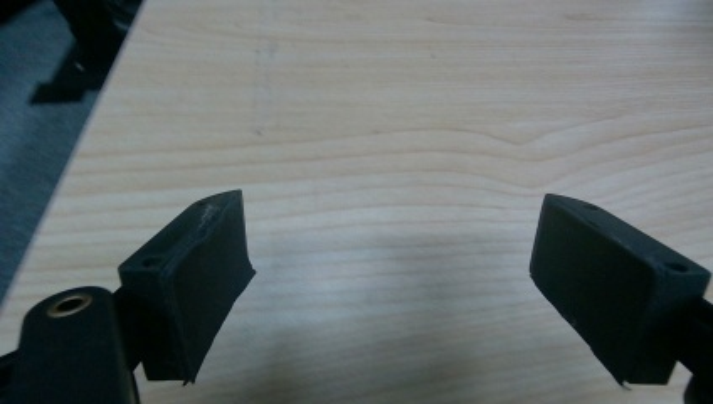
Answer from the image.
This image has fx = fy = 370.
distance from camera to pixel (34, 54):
117.0 cm.
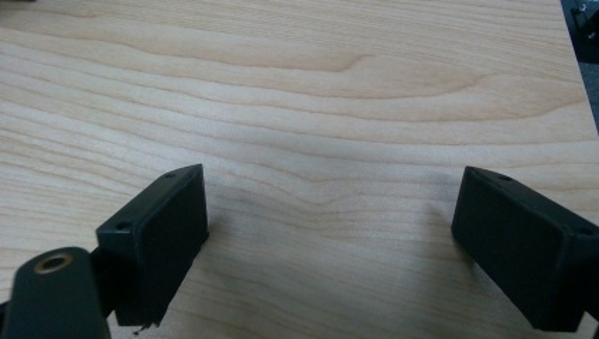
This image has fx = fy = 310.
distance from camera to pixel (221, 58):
13.9 cm.
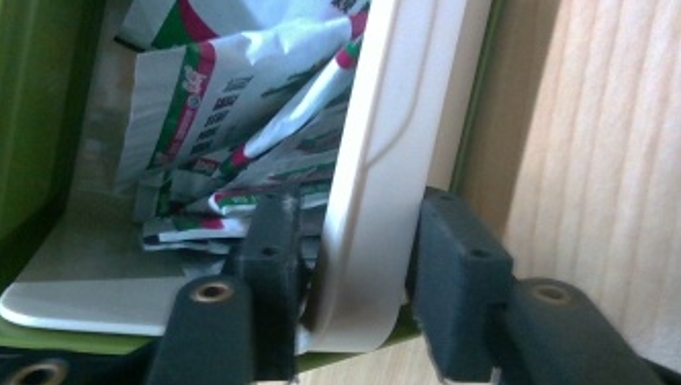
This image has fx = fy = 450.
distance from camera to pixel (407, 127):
9.3 cm.
